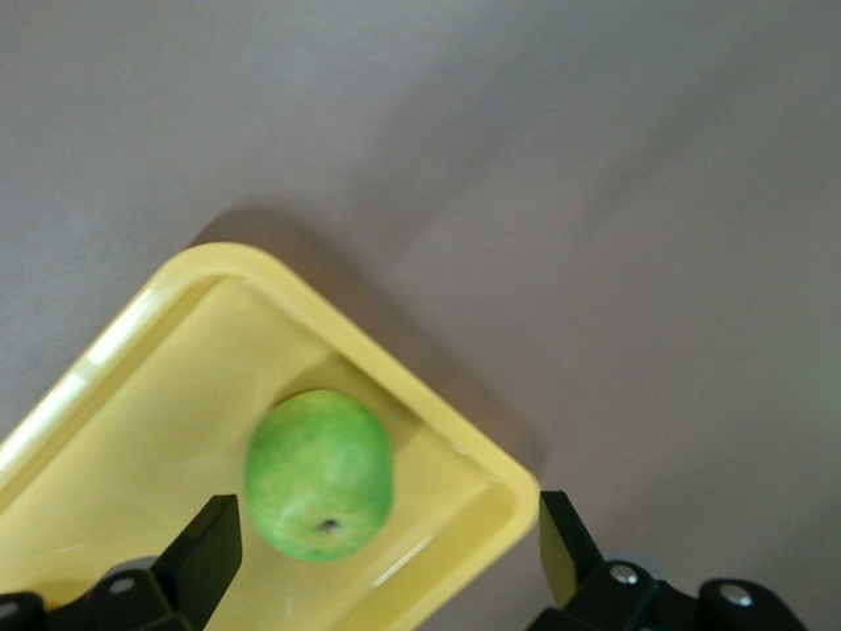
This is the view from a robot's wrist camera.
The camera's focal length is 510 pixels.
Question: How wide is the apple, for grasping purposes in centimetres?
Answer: Around 7.4 centimeters, I'd say.

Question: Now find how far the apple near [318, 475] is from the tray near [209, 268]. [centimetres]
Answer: Roughly 10.5 centimeters in a straight line.

